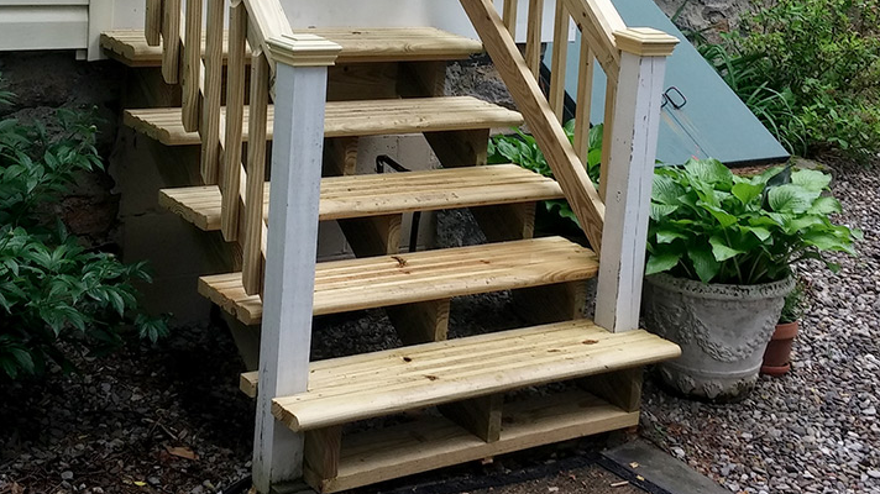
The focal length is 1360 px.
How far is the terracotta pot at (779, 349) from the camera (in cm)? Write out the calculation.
Opposite edges: (786, 322), (773, 377)
Real span ~ 17.4 cm
Span in the image = sqrt((786 - 773)**2 + (377 - 322)**2) = 57 px
Depth = focal length * real span / span in the image = 1360 * 17.4 / 57 = 415.2 cm
